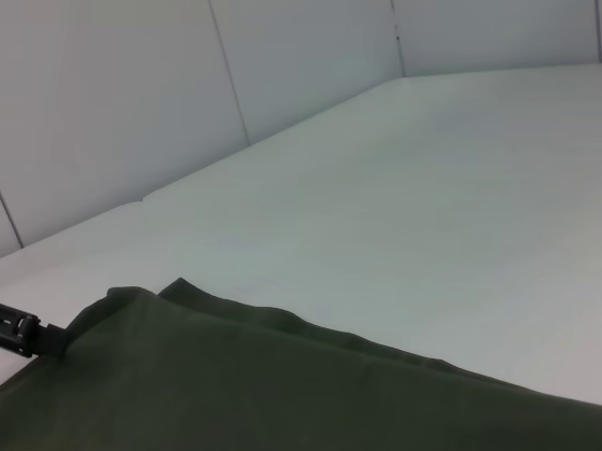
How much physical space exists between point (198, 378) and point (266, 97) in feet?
2.337

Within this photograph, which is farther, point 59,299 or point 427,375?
point 59,299

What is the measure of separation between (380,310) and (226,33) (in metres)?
0.673

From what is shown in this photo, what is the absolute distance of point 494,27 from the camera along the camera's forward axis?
1.077m

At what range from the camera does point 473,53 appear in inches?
44.48

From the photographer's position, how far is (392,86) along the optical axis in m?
1.204

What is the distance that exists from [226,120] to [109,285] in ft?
1.502

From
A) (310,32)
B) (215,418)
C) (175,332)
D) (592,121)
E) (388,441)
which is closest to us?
(388,441)

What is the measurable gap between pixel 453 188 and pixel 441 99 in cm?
40.4

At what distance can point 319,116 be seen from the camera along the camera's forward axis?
1.134m

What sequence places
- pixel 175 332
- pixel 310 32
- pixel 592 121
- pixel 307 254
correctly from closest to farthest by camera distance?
pixel 175 332
pixel 307 254
pixel 592 121
pixel 310 32

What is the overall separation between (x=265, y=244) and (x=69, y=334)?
207 millimetres

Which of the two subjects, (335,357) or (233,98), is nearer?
(335,357)

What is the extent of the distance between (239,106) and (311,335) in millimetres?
657

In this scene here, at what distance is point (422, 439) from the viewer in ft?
1.116

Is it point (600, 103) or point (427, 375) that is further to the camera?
point (600, 103)

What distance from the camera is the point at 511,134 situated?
0.788m

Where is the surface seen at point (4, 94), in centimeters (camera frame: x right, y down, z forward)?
(-36.4, -16.2, 81.0)

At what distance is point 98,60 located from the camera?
88.4 cm

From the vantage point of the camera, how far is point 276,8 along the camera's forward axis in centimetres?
107.0

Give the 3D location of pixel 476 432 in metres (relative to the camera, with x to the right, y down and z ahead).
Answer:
(0.089, 0.105, 0.335)

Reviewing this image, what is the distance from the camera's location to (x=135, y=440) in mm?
402

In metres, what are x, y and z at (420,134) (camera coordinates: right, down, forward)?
(0.162, -0.124, 0.884)
